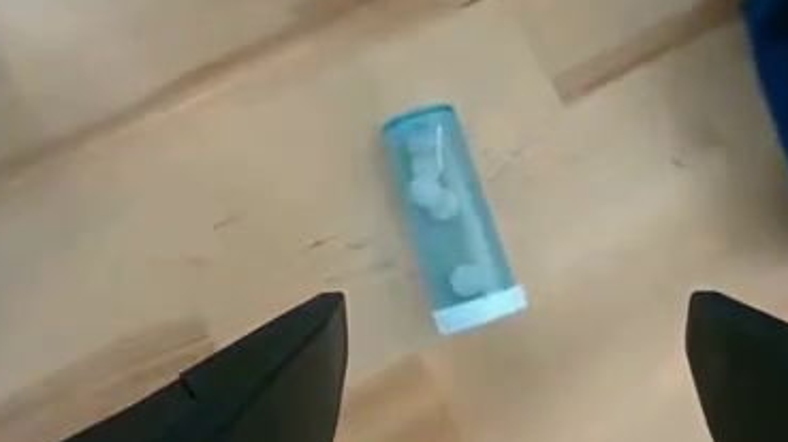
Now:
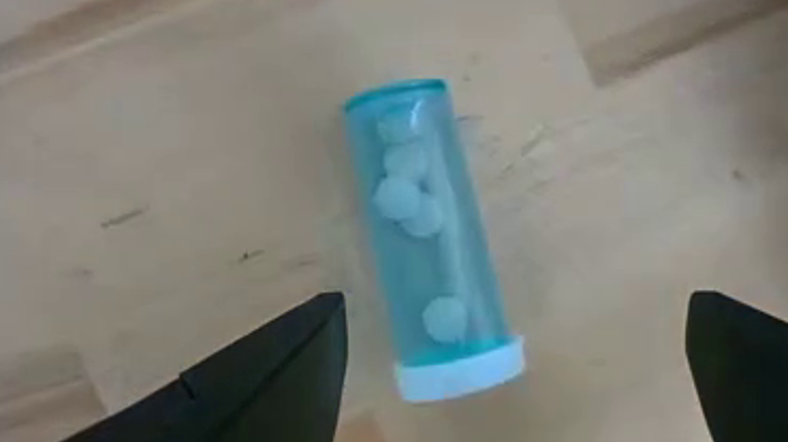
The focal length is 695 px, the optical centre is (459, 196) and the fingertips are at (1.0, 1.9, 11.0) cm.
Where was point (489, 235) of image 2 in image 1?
[494, 215]
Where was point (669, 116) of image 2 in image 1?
[620, 122]
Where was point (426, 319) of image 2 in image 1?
[452, 281]
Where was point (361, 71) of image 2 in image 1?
[392, 102]
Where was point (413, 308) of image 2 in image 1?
[442, 274]
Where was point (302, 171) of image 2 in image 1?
[352, 179]
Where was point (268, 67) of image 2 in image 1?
[322, 105]
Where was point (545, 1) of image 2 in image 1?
[519, 45]
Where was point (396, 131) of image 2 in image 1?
[419, 144]
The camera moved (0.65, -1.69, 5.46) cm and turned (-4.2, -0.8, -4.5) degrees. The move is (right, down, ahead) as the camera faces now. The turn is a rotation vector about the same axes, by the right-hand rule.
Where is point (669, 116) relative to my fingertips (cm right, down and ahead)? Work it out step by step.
In image 1: (620, 122)
Lens distortion: small
Corrected for the turn = (620, 122) rotated by (4.2, 0.8, 4.5) degrees = (639, 83)
Disparity in y = 83 - 116 = -33 px
Pixels from centre = 83 - 196 = -113 px
Depth = (focal length * move down - pixels from centre * move ahead) / disparity = (695 * (-1.69) - (-113) * 5.46) / (-33) = (-1174.55 - (-616.98)) / (-33) = -557.57 / (-33) = 16.9 cm
Right of the camera = (x - centre x) * depth / focal length = (669 - 459) * 16.9 / 695 = 5.1 cm
Down from the camera = (y - centre y) * depth / focal length = (116 - 196) * 16.9 / 695 = -1.9 cm
From the fingertips = (right, down, depth) - fingertips = (5.1, -1.9, 16.9) - (1.0, 1.9, 11.0) = (4.1, -3.8, 5.9) cm
Between the fingers? no
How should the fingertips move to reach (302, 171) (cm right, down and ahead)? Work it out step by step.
In image 1: (352, 179)
Lens distortion: small
Corrected for the turn = (352, 179) rotated by (4.2, 0.8, 4.5) degrees = (365, 120)
Disparity in x = 365 - 302 = 63 px
Pixels from centre = 365 - 459 = -94 px
Depth = (focal length * move right - pixels from centre * move ahead) / disparity = (695 * 0.65 - (-94) * 5.46) / 63 = (451.75 - (-513.24)) / 63 = 964.99 / 63 = 15.3 cm
Right of the camera = (x - centre x) * depth / focal length = (302 - 459) * 15.3 / 695 = -3.5 cm
Down from the camera = (y - centre y) * depth / focal length = (171 - 196) * 15.3 / 695 = -0.6 cm
From the fingertips = (right, down, depth) - fingertips = (-3.5, -0.6, 15.3) - (1.0, 1.9, 11.0) = (-4.5, -2.5, 4.3) cm
Between the fingers? no
